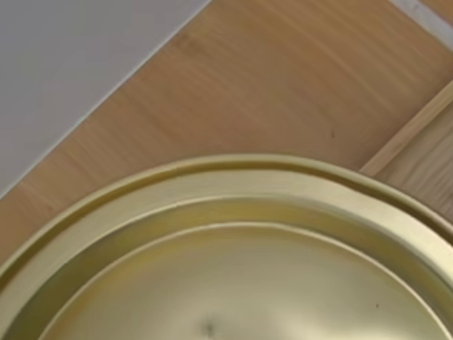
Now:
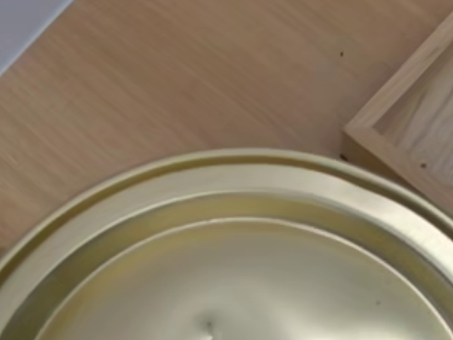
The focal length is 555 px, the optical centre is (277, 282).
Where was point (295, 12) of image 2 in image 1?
[299, 100]
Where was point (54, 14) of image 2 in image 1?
[115, 88]
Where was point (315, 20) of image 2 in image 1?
[314, 108]
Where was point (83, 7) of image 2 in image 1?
[137, 83]
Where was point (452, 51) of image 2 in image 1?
[412, 144]
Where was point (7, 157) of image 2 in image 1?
[75, 196]
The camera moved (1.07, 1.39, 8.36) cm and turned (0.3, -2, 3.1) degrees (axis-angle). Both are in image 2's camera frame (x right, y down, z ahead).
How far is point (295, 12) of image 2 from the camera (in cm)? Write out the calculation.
Same point in image 1: (299, 100)
Lens distortion: small
Without the rotation = (299, 100) rotated by (-0.3, 2, -3.1) degrees = (309, 101)
Parallax in y = 101 - 12 = 89 px
Pixels from centre = 101 - 282 = -181 px
Depth = (focal length * move down - pixels from centre * move ahead) / parallax = (555 * 1.39 - (-181) * 8.36) / 89 = (771.45 - (-1513.16)) / 89 = 2284.61 / 89 = 25.7 cm
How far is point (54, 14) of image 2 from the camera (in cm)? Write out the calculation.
Same point in image 1: (115, 88)
Lens distortion: small
Without the rotation = (115, 88) rotated by (-0.3, 2, -3.1) degrees = (126, 102)
Parallax in y = 102 - 14 = 88 px
Pixels from centre = 102 - 282 = -180 px
Depth = (focal length * move down - pixels from centre * move ahead) / parallax = (555 * 1.39 - (-180) * 8.36) / 88 = (771.45 - (-1504.8)) / 88 = 2276.25 / 88 = 25.9 cm
